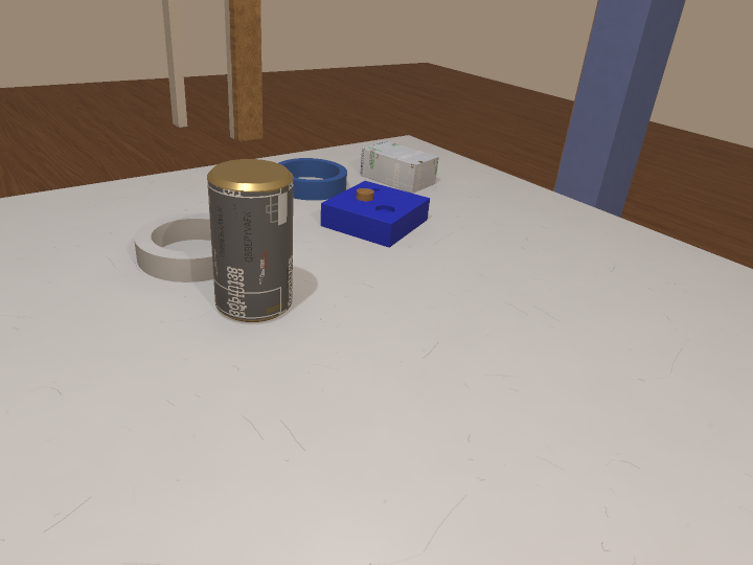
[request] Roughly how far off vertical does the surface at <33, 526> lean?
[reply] 90°
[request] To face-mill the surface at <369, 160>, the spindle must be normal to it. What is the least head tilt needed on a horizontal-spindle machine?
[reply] 0°
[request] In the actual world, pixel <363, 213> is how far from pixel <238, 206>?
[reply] 222 millimeters
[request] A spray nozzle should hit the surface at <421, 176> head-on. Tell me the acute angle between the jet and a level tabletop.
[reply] 0°
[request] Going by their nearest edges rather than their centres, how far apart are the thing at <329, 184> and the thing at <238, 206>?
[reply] 220 millimeters
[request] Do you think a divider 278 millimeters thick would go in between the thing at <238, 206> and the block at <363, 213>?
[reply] No
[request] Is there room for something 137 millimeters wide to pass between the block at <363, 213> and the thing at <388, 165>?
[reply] No
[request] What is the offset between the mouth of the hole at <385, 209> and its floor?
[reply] 5 millimeters
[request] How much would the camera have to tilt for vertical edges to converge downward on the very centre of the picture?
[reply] 61°
